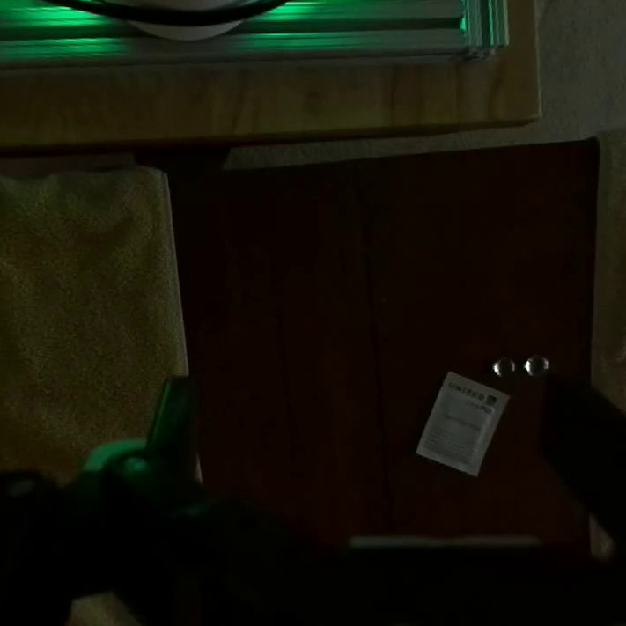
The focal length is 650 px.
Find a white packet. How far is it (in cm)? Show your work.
Position in the image: (463, 423)
Opposite edges: (445, 465), (479, 383)
Size in the image = sqrt((479 - 445)**2 + (465 - 383)**2) = 89 px
Actual size ~ 7.7 cm
Depth = focal length * actual size / size in the image = 650 * 7.7 / 89 = 56.2 cm
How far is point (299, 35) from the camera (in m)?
0.498
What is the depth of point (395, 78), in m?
0.530
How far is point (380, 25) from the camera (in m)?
0.508
